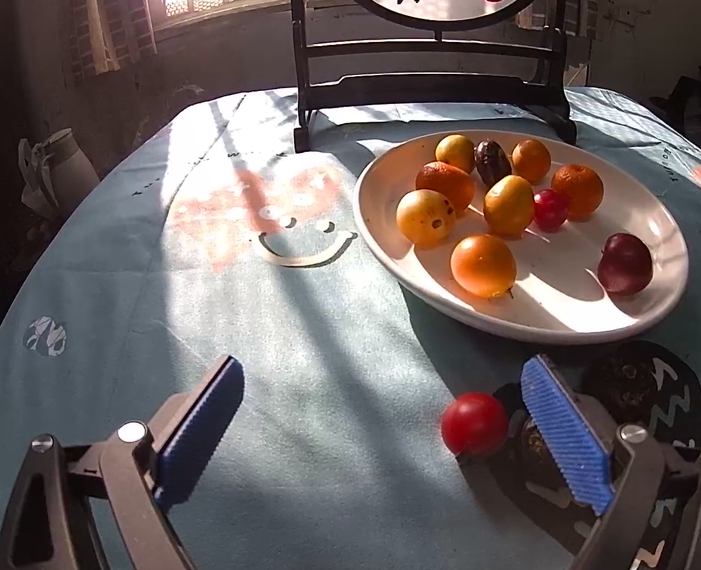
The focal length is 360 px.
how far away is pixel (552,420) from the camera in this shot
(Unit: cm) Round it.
8
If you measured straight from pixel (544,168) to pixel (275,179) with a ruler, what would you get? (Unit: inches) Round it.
10
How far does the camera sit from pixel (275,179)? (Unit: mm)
322
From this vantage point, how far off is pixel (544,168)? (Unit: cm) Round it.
28
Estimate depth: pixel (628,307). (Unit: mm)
178
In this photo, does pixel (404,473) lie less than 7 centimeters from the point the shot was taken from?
Nope
